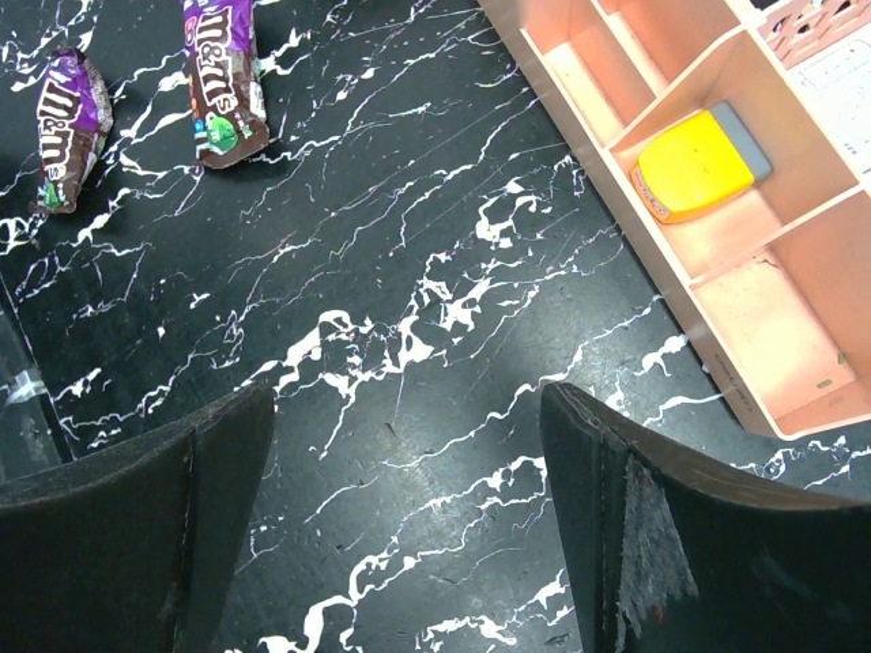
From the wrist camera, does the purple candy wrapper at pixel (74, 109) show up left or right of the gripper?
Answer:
Relative to the end effector, the purple candy wrapper at pixel (74, 109) falls on the left.
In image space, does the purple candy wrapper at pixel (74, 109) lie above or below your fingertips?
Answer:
The purple candy wrapper at pixel (74, 109) appears above the fingertips in the camera image.
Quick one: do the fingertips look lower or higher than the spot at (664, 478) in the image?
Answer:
In the image, the fingertips appear higher than the spot at (664, 478).
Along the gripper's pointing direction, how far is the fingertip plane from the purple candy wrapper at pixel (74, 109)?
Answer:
Measured along the approach axis, the fingertips are short of the purple candy wrapper at pixel (74, 109) by 277 mm.
